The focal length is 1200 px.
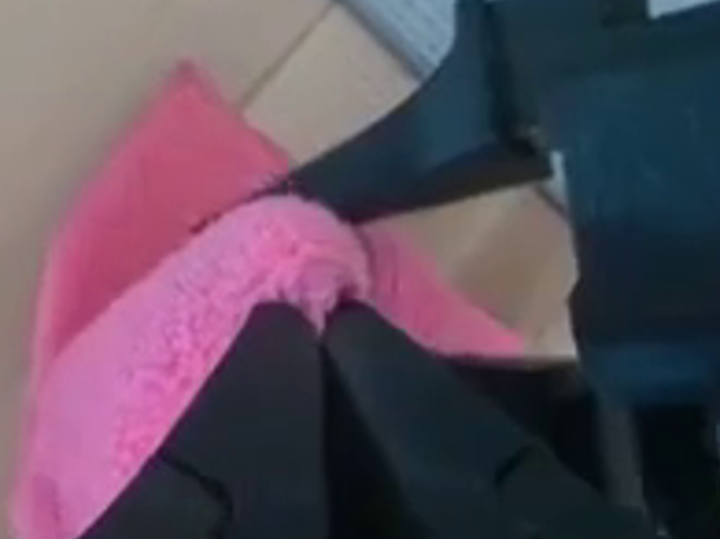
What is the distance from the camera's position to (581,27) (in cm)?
21.1

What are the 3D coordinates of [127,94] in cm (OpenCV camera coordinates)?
(-7.8, -5.8, 39.0)

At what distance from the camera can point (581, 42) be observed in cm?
21.1

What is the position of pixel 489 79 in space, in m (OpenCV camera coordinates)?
(0.022, -0.033, 0.213)

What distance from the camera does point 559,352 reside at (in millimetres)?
407

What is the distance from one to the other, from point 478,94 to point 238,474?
151mm

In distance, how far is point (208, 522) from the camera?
0.067 metres

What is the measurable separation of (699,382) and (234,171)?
245 mm

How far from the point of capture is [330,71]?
40.9cm

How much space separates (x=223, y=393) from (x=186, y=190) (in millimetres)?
296

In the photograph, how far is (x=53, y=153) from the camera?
0.382 metres

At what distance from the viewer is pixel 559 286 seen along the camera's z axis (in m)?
0.413

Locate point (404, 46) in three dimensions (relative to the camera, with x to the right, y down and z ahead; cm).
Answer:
(1.4, -7.7, 41.4)

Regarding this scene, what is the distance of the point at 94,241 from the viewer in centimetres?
36.4

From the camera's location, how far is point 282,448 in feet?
0.257
